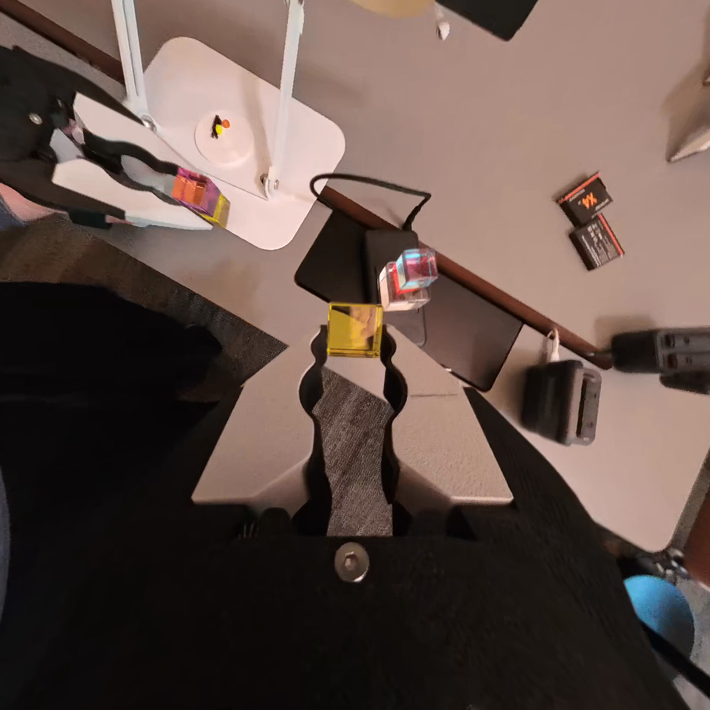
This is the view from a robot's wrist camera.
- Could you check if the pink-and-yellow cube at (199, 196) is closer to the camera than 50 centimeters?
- Yes.
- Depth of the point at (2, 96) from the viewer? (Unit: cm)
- About 18.5 centimeters.
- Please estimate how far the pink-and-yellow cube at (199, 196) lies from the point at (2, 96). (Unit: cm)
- About 11.4 centimeters.
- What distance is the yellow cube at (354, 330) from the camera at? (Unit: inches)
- About 5.2 inches.
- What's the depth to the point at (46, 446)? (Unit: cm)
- About 19.4 centimeters.
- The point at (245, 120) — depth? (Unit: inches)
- About 12.7 inches.
